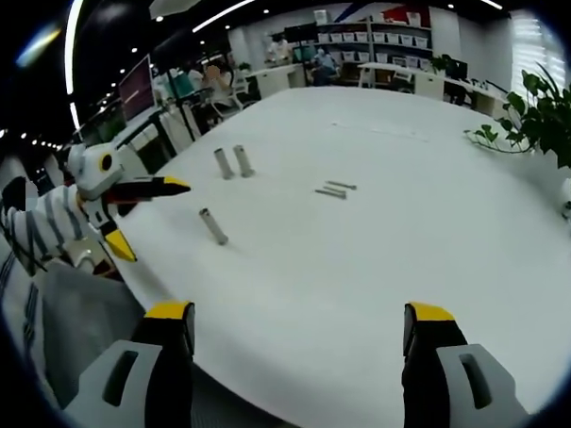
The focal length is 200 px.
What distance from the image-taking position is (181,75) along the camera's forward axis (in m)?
1.354

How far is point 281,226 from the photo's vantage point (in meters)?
0.279

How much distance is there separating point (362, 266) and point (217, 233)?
191 mm

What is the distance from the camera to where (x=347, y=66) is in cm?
378.3

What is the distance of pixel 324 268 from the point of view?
221 millimetres

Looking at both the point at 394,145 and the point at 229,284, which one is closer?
the point at 229,284

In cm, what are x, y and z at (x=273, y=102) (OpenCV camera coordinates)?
(-6.0, -51.3, 81.6)

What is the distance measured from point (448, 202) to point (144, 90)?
954 mm

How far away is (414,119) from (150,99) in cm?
91.6

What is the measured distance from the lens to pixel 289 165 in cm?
38.7

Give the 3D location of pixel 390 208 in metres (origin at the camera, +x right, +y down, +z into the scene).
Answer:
(0.151, -0.008, 0.261)

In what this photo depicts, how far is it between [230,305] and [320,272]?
0.364 ft

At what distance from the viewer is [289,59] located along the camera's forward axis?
344.4cm

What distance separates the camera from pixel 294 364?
5.97 inches

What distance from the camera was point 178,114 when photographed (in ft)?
5.549

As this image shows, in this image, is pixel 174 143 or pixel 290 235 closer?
pixel 290 235

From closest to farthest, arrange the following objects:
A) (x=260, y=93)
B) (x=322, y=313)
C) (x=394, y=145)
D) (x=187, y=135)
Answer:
1. (x=322, y=313)
2. (x=394, y=145)
3. (x=187, y=135)
4. (x=260, y=93)
